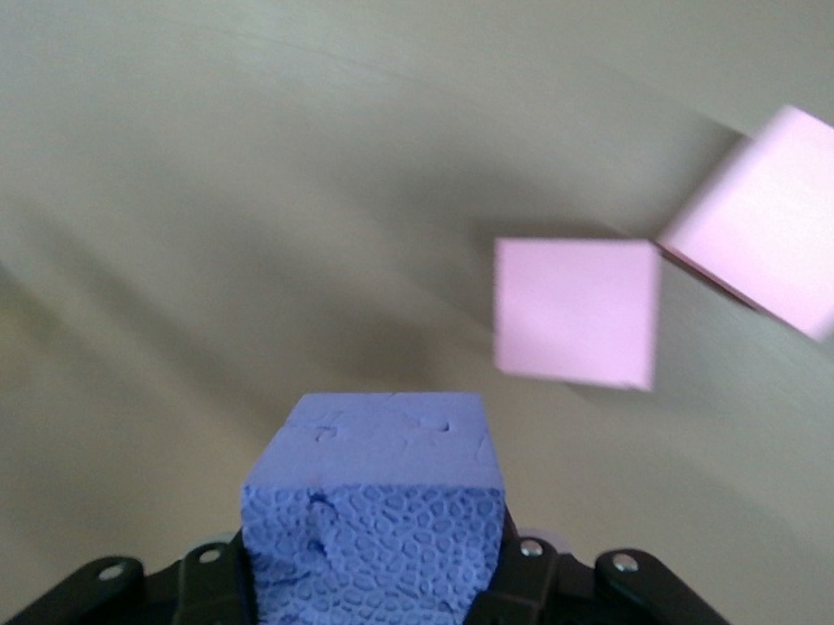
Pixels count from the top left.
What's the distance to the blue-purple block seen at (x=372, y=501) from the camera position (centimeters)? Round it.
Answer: 11
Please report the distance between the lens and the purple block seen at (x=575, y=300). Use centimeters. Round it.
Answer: 21
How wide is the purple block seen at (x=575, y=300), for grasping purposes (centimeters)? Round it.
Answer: 6
